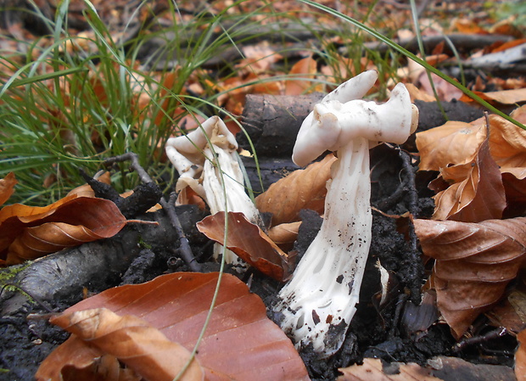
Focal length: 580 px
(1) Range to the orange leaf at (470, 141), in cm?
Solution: 23.4 cm
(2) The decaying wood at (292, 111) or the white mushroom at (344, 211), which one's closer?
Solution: The white mushroom
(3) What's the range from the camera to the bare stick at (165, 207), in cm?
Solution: 22.5 cm
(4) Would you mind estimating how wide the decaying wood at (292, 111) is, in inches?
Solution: 1.3 in
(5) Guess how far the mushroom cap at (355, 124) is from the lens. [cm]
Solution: 17.8 cm
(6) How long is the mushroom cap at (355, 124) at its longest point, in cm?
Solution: 3.8 cm
